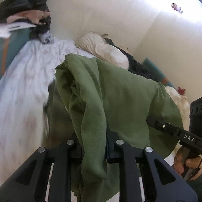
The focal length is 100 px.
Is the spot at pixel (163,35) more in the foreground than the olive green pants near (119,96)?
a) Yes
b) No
b
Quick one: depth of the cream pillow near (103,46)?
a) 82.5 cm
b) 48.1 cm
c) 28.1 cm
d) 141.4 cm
a
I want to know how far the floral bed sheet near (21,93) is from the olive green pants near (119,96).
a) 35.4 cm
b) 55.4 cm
a
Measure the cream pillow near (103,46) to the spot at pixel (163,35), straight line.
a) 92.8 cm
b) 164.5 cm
a
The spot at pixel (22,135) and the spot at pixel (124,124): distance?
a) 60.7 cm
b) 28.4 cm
b
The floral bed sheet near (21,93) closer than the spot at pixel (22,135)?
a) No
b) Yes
a
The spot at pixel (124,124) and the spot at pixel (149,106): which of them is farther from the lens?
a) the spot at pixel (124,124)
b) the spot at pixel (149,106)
b
